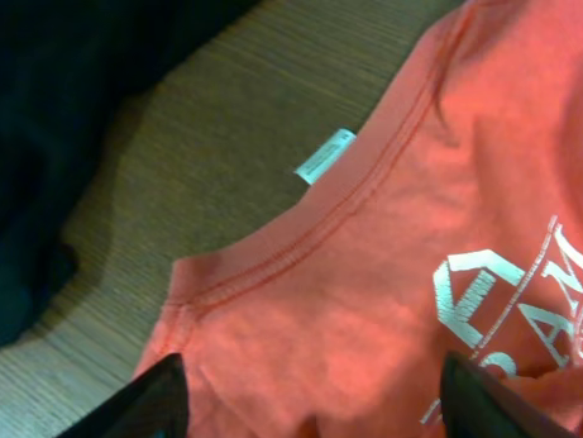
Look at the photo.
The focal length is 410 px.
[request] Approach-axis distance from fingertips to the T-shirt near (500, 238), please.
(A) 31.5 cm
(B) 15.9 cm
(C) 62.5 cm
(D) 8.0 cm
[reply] (D) 8.0 cm
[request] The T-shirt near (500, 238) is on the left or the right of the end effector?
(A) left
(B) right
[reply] (B) right
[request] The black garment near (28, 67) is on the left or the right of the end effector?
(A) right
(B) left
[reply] (B) left
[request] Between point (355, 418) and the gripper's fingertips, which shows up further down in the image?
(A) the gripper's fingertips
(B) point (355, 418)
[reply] (B) point (355, 418)
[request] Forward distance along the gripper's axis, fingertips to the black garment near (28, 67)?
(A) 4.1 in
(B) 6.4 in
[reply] (B) 6.4 in
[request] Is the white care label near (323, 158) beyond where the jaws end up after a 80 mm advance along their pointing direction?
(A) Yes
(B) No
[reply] (A) Yes
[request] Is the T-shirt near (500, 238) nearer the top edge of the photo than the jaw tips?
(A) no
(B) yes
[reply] (B) yes
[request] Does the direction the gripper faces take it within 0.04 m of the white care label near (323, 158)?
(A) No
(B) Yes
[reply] (B) Yes
